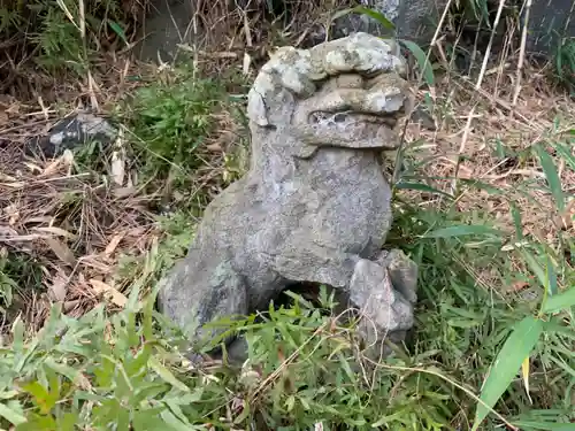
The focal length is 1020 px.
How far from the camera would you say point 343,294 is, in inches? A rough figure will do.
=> About 54 in.
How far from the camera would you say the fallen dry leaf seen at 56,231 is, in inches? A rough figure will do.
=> About 71 in.
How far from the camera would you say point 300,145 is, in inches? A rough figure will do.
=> About 53 in.
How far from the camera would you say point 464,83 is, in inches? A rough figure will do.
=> About 95 in.
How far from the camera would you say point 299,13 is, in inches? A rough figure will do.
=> About 95 in.
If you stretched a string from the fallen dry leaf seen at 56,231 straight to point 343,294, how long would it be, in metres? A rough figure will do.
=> About 0.65 m.
